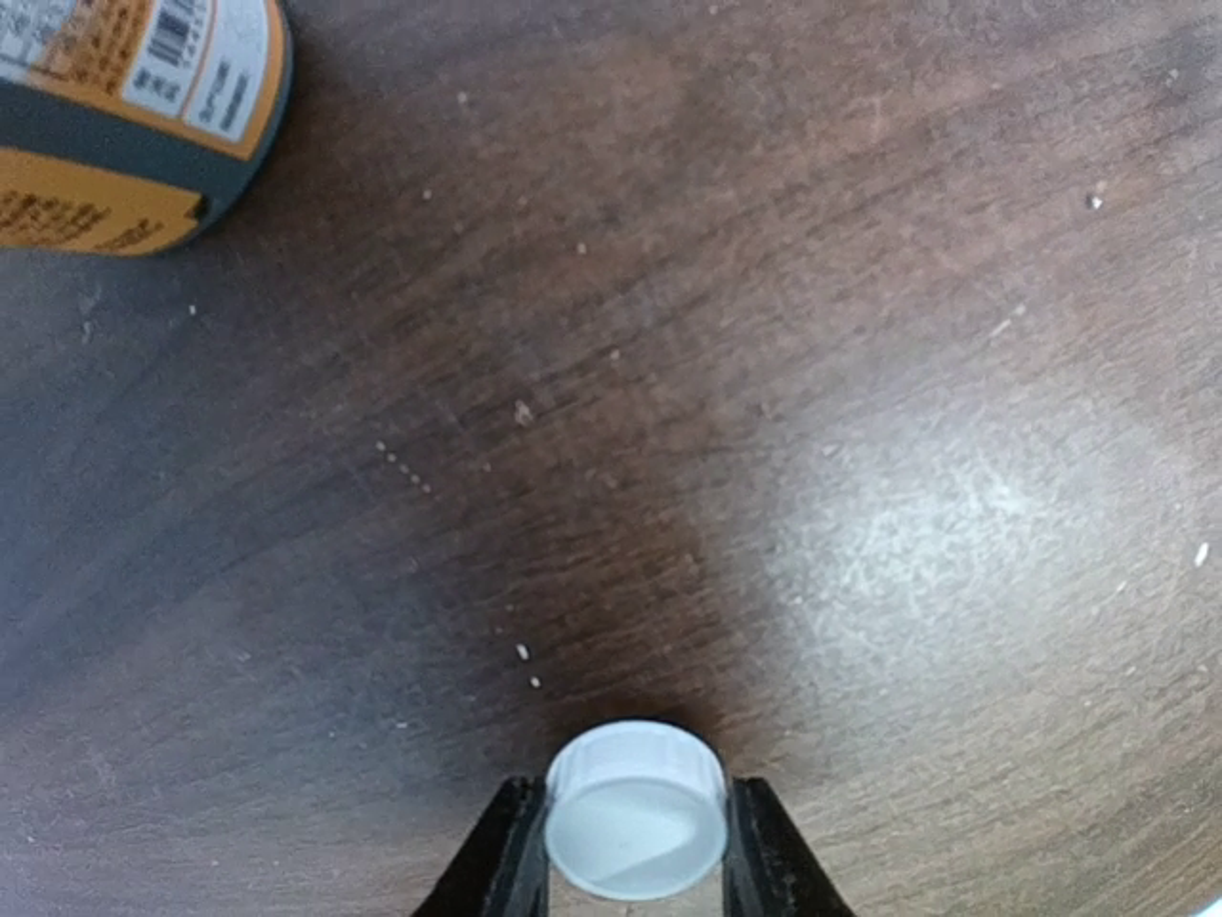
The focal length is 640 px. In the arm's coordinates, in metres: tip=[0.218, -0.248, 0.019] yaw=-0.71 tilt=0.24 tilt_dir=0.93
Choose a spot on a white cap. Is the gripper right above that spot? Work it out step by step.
White cap: at (634, 831)
Going straight down, the gripper lands at: (635, 811)
Error right in the picture: about 0.000 m
Error up in the picture: about 0.004 m
Picture right, in the arm's axes = (cos(yaw), sin(yaw)) = (cos(-0.71), sin(-0.71)) = (0.758, -0.652)
Picture up, in the arm's axes = (-sin(yaw), cos(yaw)) = (0.652, 0.758)
Move = error right * picture right + error up * picture up = 0.000 * (0.758, -0.652) + 0.004 * (0.652, 0.758) = (0.003, 0.003) m
New position = tip + move = (0.218, -0.248) + (0.003, 0.003) = (0.221, -0.245) m
Distance to move = sqrt(0.003^2 + 0.003^2) = 0.004 m
Lined up (within 0.02 m)? 0.004 < 0.02, so yes
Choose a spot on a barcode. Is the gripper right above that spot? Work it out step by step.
Barcode: at (172, 33)
Going straight down, the gripper lands at: (635, 811)
Error right in the picture: about -0.054 m
Error up in the picture: about 0.110 m
Picture right, in the arm's axes = (cos(yaw), sin(yaw)) = (cos(-0.71), sin(-0.71)) = (0.758, -0.652)
Picture up, in the arm's axes = (-sin(yaw), cos(yaw)) = (0.652, 0.758)
Move = error right * picture right + error up * picture up = -0.054 * (0.758, -0.652) + 0.110 * (0.652, 0.758) = (0.031, 0.119) m
New position = tip + move = (0.218, -0.248) + (0.031, 0.119) = (0.249, -0.129) m
Distance to move = sqrt(0.031^2 + 0.119^2) = 0.123 m
Lined up (within 0.02 m)? 0.123 >= 0.02, so no
